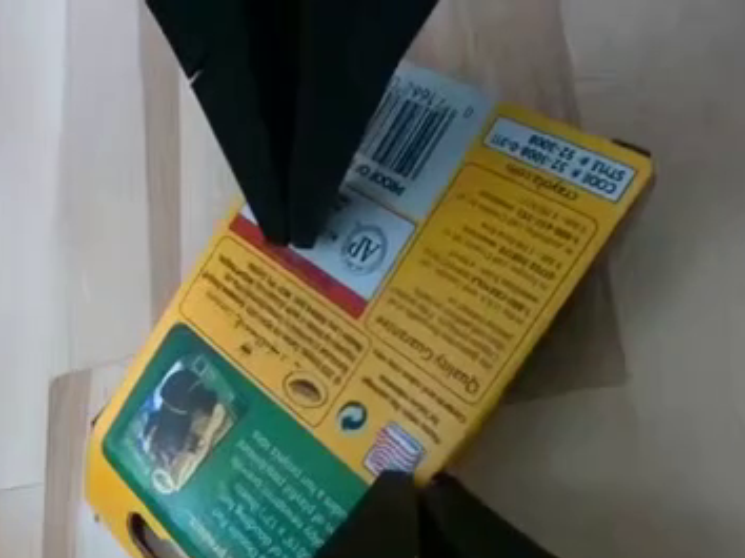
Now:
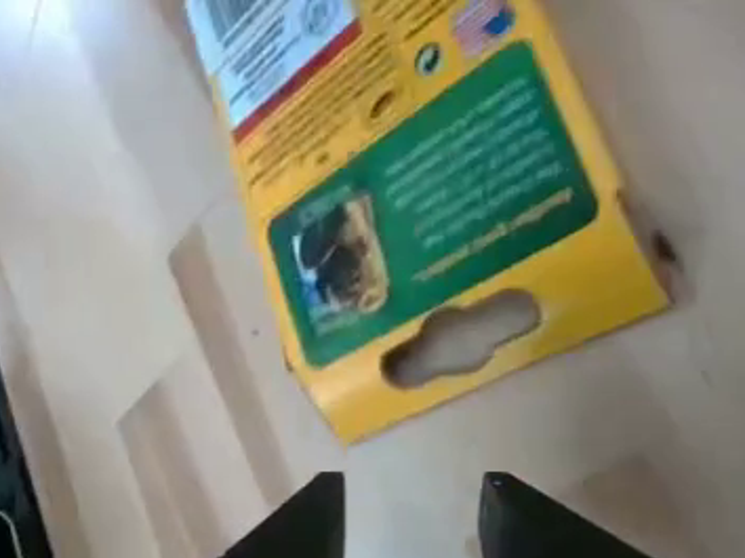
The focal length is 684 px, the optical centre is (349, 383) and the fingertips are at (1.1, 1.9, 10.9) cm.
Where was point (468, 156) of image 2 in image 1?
[286, 510]
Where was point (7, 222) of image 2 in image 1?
out of view
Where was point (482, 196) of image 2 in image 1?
[263, 546]
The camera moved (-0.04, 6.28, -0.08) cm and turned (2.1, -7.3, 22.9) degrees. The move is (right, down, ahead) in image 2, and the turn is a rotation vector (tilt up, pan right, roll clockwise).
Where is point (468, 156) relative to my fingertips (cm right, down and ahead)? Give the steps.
Same point in image 1: (286, 510)
Lens distortion: small
Without the rotation = (286, 510) rotated by (-2.1, 7.3, -22.9) degrees = (431, 533)
Parallax in y = 533 - 156 = 377 px
Pixels from centre = 533 - 383 = 150 px
Depth = (focal length · move down - pixels from centre · move ahead) / parallax = (684 · 6.28 - 150 · (-0.08)) / 377 = (4295.52 - (-12)) / 377 = 4307.52 / 377 = 11.4 cm
Right of the camera = (x - centre x) · depth / focal length = (468 - 349) · 11.4 / 684 = 2.0 cm
Down from the camera = (y - centre y) · depth / focal length = (156 - 383) · 11.4 / 684 = -3.8 cm
From the fingertips = (right, down, depth) - fingertips = (2.0, -3.8, 11.4) - (1.1, 1.9, 10.9) = (0.9, -5.7, 0.5) cm
Would closing now pinch that exact spot? no
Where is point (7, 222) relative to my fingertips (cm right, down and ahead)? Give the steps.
Same point in image 1: out of view, so can't triangulate
Estimated depth ≈ 23.9 cm
Right of the camera ≈ -12.1 cm
Down from the camera ≈ -5.7 cm
From the fingertips = (right, down, depth) - fingertips = (-12.1, -5.7, 23.9) - (1.1, 1.9, 10.9) = (-13.2, -7.6, 13.0) cm
Would closing now pinch that exact spot? no
